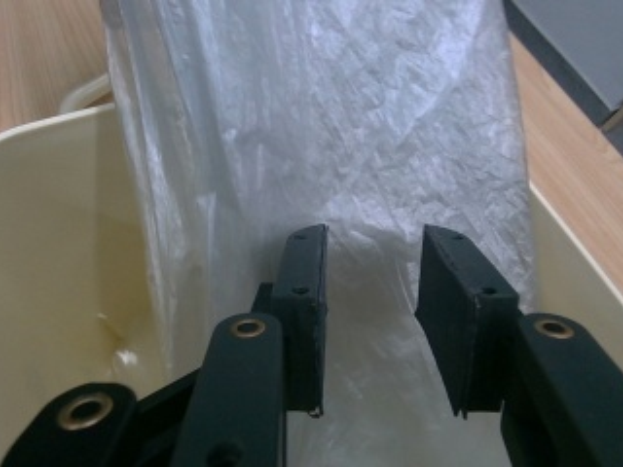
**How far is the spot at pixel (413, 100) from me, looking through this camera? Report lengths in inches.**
5.9 inches

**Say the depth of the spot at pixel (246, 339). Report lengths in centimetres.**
6.5 centimetres

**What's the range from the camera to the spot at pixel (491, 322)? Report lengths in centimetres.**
7.2 centimetres

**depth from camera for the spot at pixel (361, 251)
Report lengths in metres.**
0.130 metres

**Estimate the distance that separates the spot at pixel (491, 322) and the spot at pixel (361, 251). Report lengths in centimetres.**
6.1 centimetres

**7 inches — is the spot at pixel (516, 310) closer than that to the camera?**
Yes

